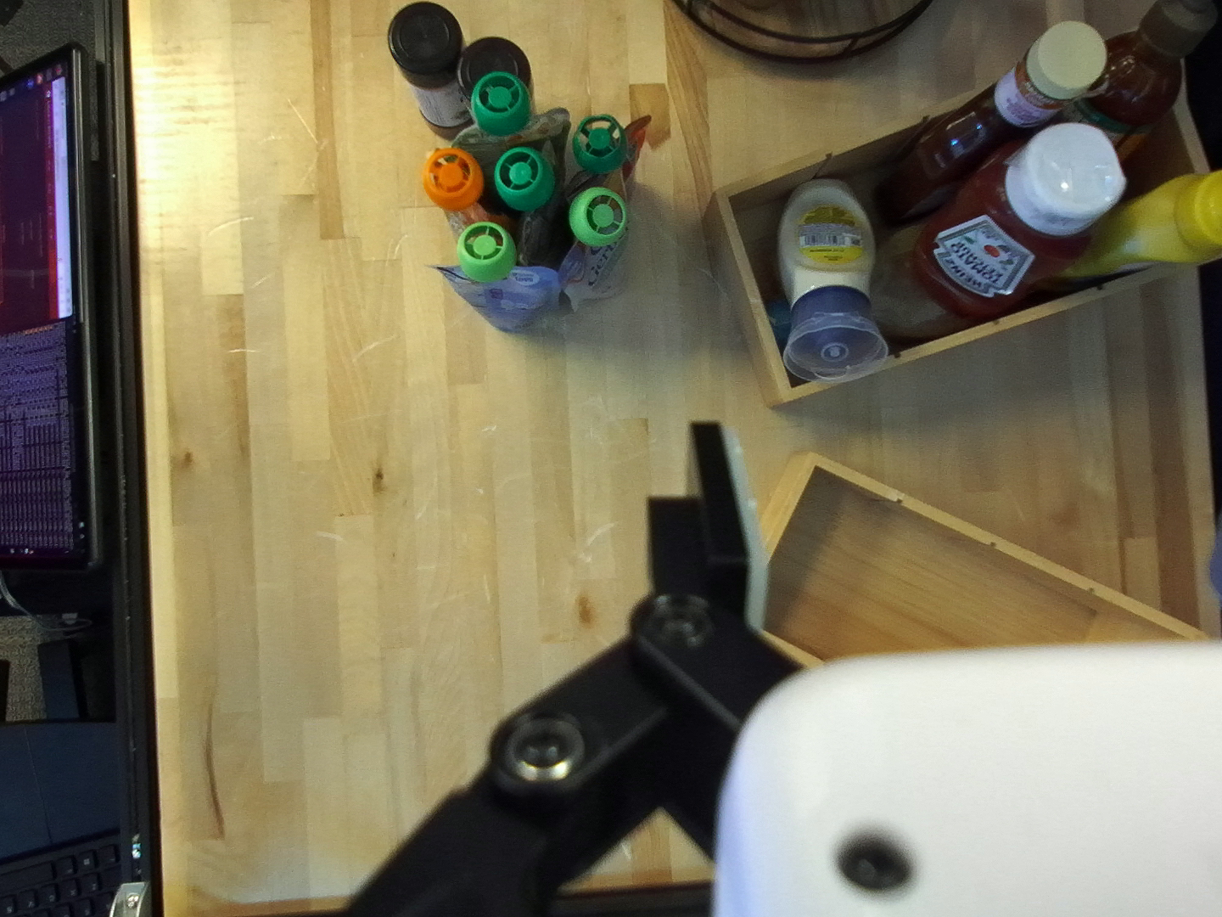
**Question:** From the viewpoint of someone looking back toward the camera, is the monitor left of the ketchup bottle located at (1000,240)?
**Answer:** no

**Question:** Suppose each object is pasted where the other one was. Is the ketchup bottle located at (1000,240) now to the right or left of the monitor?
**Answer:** left

